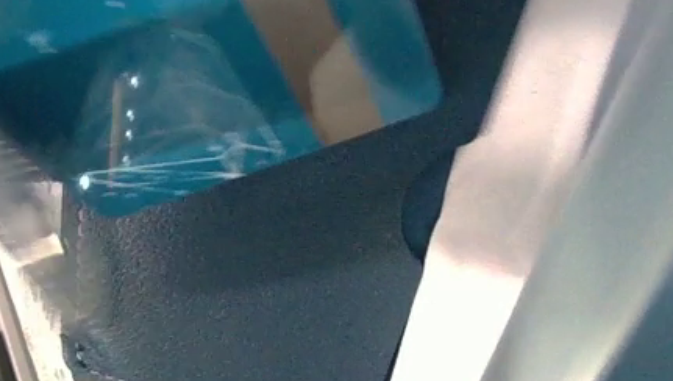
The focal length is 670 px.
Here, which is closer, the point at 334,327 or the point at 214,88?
the point at 214,88

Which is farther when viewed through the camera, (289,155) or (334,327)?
(334,327)

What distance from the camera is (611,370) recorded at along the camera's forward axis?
0.325ft

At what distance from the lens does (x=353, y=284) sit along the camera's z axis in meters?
0.120

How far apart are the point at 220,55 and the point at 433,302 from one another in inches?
2.56

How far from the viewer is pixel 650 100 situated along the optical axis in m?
0.088

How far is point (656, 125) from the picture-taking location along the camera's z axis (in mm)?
88

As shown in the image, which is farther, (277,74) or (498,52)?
(498,52)

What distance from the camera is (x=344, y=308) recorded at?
12.1 cm

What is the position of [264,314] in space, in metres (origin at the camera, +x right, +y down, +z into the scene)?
(-0.013, 0.022, 0.118)

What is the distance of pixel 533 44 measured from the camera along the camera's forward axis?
0.101 metres

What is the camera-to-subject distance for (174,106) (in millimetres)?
79

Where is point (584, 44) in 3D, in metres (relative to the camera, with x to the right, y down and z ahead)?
(0.032, -0.019, 0.095)

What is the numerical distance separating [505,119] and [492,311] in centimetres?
3.1

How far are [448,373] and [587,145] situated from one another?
0.050 meters

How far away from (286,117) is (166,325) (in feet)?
0.174

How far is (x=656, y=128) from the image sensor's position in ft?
0.288

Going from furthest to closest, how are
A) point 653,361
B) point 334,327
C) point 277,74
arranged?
point 334,327 → point 653,361 → point 277,74

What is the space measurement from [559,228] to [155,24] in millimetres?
59

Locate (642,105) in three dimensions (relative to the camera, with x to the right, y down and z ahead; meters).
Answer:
(0.036, -0.010, 0.088)

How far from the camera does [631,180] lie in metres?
0.090

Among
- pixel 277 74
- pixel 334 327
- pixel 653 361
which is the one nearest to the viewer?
pixel 277 74

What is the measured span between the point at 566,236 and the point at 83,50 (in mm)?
66
